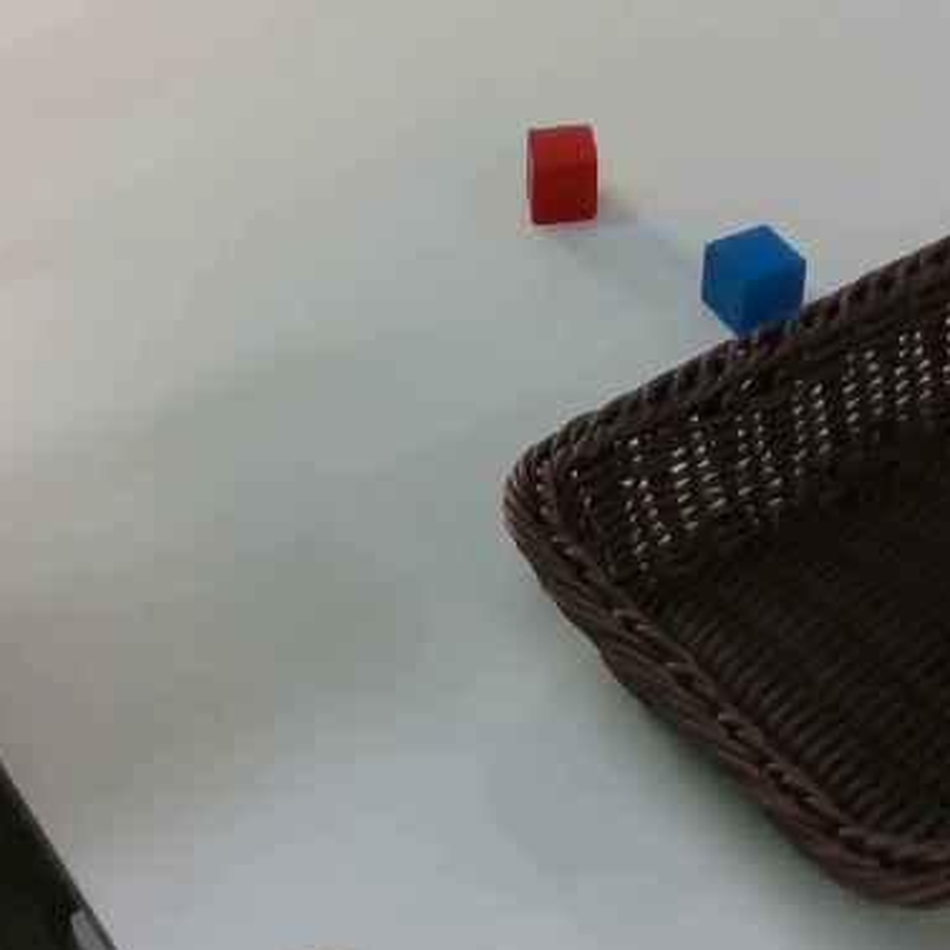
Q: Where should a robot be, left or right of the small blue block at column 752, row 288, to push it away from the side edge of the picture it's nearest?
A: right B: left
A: A
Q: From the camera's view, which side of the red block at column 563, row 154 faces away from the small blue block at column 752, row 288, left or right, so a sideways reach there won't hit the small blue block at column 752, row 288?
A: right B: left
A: B
